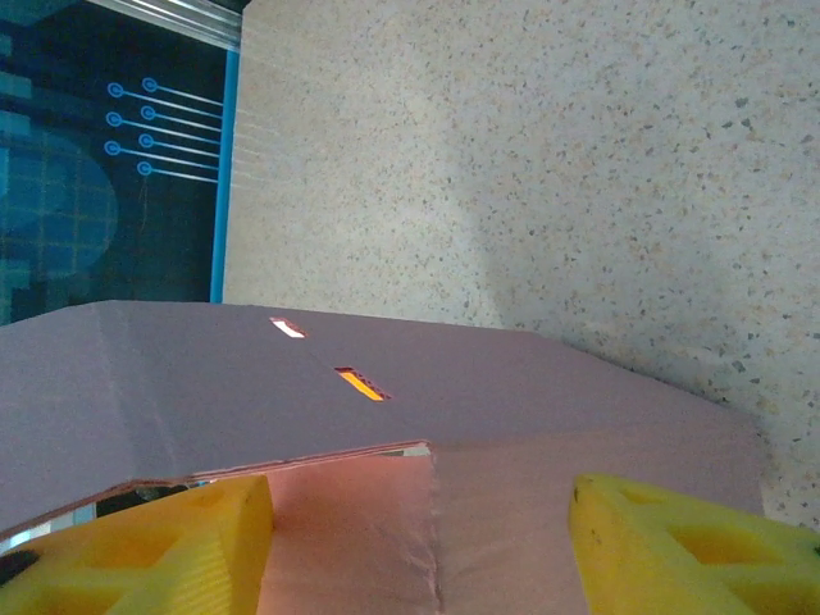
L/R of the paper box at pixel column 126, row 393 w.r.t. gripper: left
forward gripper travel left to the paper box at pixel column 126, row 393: 0.5in
